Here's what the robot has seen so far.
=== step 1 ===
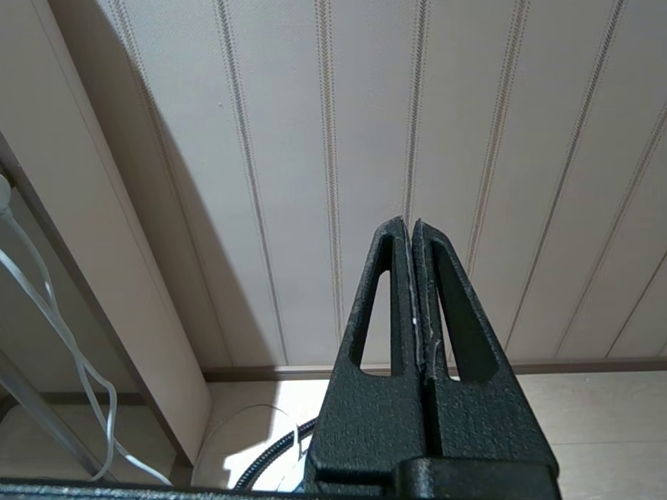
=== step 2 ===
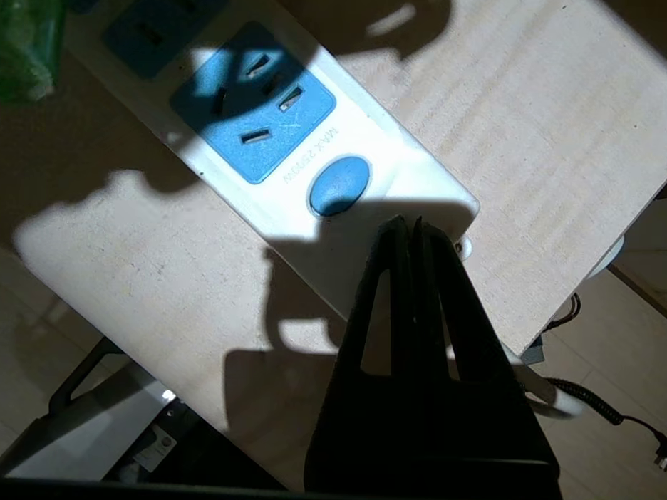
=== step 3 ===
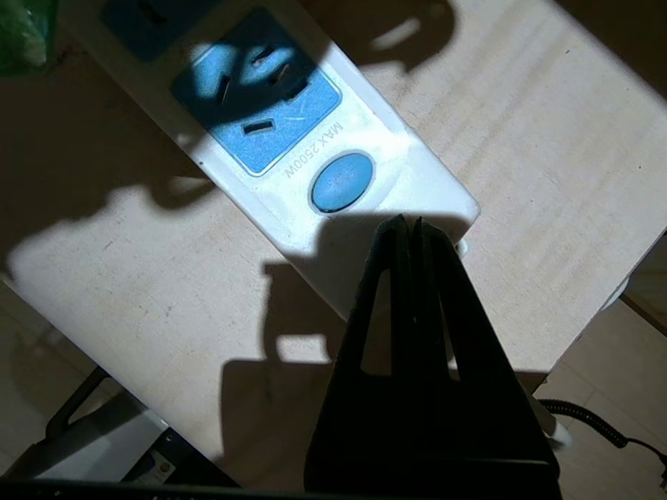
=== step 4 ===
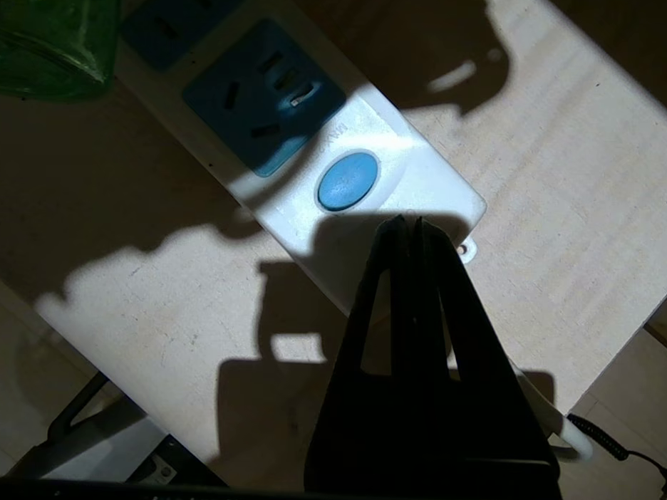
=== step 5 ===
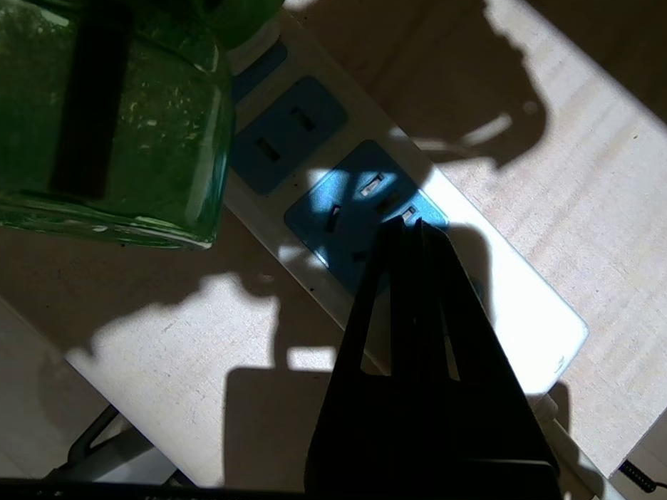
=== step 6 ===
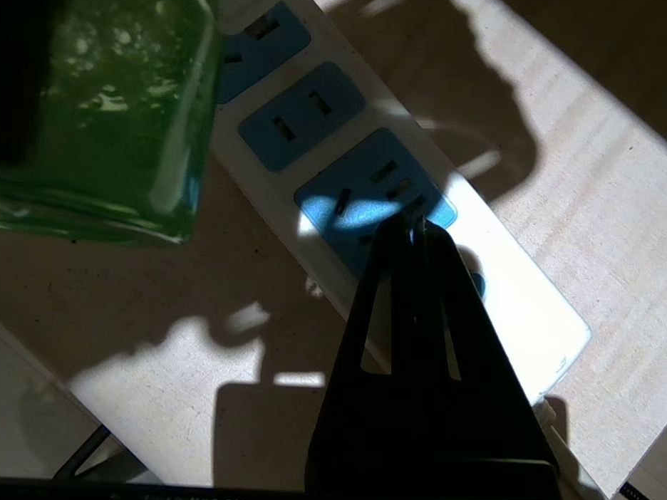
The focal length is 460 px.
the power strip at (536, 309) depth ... 121 mm
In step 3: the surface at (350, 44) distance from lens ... 177 mm
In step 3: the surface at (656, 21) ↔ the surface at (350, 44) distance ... 123 mm
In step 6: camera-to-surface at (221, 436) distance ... 157 mm
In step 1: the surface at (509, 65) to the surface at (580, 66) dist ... 86 mm
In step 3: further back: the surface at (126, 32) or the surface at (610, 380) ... the surface at (610, 380)
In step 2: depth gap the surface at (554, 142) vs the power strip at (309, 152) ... 27 mm
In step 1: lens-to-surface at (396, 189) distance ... 670 mm
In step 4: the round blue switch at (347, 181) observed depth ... 139 mm
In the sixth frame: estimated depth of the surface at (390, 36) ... 158 mm
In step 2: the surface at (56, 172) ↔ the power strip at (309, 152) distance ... 101 mm
